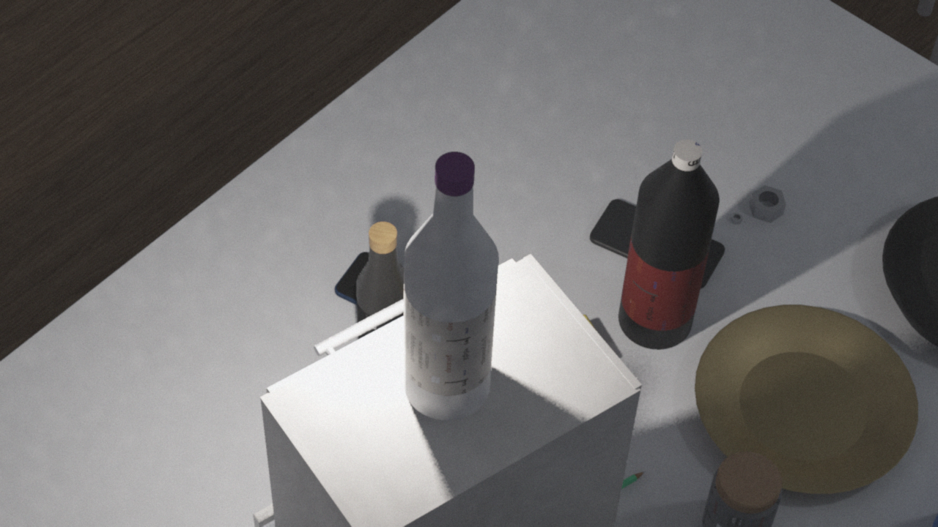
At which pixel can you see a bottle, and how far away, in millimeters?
(450, 300), 1460 millimeters

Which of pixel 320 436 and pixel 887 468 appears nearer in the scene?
pixel 320 436

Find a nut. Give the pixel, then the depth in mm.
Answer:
(769,197), 2292 mm

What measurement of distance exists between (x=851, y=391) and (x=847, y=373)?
2.4 centimetres

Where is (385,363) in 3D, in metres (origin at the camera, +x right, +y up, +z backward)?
(-0.074, -0.089, -1.639)

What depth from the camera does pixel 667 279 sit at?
80.73 inches

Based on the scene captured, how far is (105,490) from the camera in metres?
2.031

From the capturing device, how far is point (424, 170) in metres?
2.312

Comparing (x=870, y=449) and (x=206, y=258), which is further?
(x=206, y=258)

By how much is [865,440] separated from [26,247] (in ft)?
5.445

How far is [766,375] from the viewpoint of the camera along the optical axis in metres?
2.141

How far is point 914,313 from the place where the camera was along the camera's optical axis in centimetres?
219.9

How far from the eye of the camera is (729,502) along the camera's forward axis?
1932 mm

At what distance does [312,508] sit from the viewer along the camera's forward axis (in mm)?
1633

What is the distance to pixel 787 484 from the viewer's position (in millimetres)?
2035

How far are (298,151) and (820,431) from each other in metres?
0.733

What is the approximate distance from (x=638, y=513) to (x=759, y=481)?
15.7 centimetres

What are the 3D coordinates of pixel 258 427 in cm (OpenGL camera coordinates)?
(-23.7, -18.5, -208.4)

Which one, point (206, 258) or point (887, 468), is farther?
point (206, 258)
